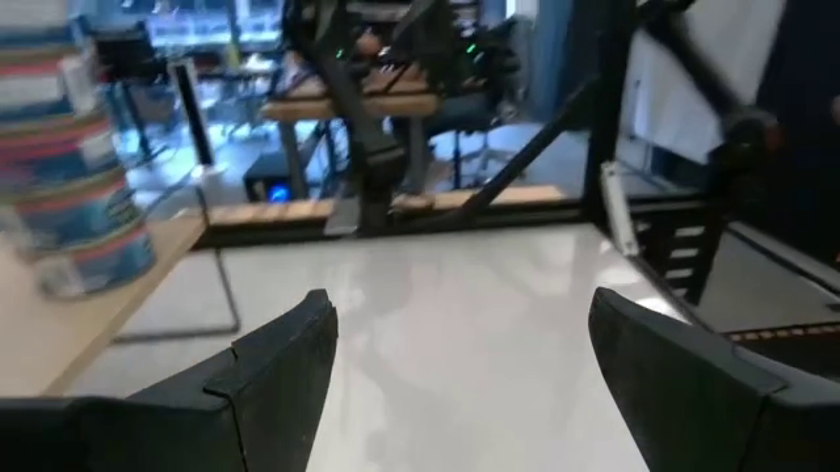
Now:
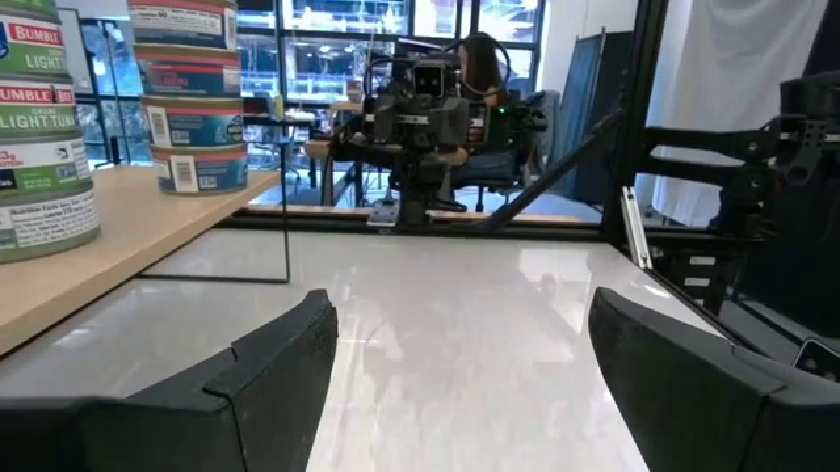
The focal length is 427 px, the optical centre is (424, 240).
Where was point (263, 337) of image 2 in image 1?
on the gripper
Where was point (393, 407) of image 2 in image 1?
out of view
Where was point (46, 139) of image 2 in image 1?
out of view
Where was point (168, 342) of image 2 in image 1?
out of view
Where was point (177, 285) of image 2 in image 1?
hidden
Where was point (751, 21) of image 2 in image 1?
out of view
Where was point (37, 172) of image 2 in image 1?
out of view
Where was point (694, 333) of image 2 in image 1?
on the gripper
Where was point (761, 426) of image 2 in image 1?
on the gripper
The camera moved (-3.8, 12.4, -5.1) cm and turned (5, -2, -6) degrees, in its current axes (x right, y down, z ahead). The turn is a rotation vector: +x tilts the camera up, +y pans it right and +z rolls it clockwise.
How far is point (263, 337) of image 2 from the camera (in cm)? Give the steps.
Same point in image 1: it moves with the camera, so can't triangulate
Depth ~ 7.9 cm
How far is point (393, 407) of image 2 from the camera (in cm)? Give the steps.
Same point in image 1: out of view, so can't triangulate
Depth ~ 29.9 cm
